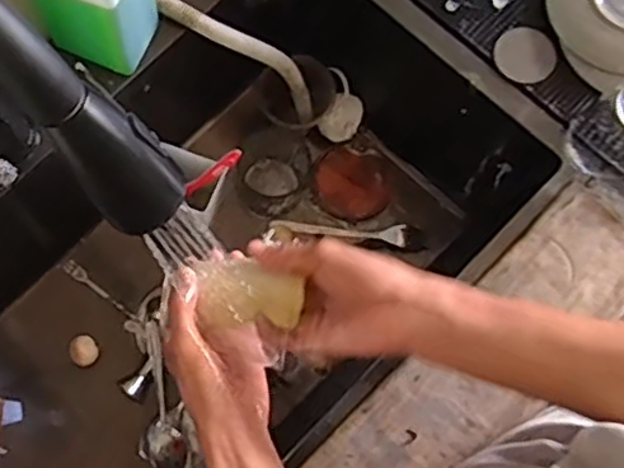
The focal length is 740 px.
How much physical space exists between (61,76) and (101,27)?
12.79 inches

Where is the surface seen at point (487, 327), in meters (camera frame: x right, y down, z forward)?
(0.117, 0.064, 0.528)

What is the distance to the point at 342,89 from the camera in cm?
90.2

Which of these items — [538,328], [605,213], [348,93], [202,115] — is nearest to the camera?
[538,328]

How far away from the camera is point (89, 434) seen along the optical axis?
0.830 meters

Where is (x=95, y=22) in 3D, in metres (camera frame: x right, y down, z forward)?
(-0.190, -0.186, 0.631)

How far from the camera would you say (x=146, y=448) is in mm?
826

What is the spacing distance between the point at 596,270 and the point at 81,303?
0.554m

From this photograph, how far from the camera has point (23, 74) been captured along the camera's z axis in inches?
12.76

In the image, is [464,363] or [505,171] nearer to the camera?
[464,363]

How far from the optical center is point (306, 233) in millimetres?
907

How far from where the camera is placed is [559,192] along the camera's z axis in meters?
0.722

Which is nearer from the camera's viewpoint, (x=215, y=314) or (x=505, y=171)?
(x=215, y=314)

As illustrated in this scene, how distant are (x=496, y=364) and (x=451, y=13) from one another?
38.4 cm

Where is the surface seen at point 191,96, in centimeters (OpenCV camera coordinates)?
(-17.0, -19.1, 101.4)

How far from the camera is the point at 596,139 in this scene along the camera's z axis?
2.427 feet

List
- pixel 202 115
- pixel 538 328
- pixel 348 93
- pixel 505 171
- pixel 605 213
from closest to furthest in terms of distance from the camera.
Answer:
pixel 538 328
pixel 605 213
pixel 505 171
pixel 348 93
pixel 202 115

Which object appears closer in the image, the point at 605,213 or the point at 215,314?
the point at 215,314

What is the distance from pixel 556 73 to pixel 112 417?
59.5 centimetres

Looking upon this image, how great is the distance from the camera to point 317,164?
917mm

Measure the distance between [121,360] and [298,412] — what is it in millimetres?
226

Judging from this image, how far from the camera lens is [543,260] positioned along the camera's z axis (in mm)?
704

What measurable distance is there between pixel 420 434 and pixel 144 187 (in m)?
0.366
